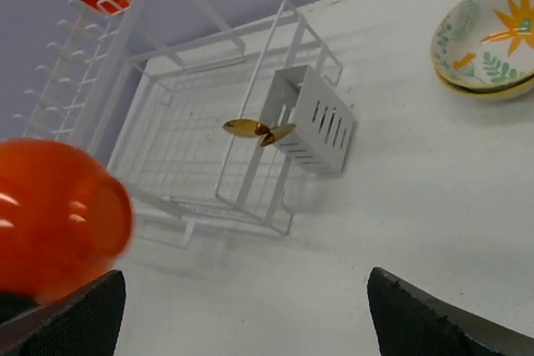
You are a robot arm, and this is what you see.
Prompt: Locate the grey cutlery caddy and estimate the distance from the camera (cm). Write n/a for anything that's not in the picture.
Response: <313, 118>, 47.4 centimeters

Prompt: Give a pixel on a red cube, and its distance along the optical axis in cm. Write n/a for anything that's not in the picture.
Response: n/a

